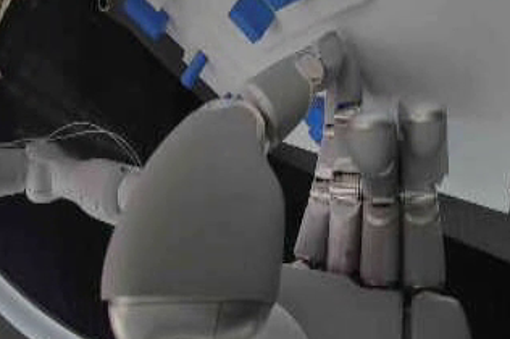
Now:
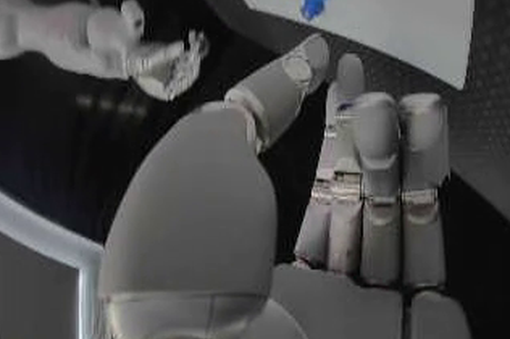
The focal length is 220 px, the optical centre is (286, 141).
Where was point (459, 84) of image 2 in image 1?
[503, 205]
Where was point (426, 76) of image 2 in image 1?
[469, 201]
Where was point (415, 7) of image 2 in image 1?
[455, 156]
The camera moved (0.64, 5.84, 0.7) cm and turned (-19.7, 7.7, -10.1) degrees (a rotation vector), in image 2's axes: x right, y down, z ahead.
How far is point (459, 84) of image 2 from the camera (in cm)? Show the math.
Match in image 1: (503, 205)
Lens distortion: too large to triangulate
Depth by eye ≈ 14.3 cm
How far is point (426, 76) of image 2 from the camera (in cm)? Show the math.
Match in image 1: (469, 201)
Lens distortion: too large to triangulate
Depth by eye ≈ 17.3 cm
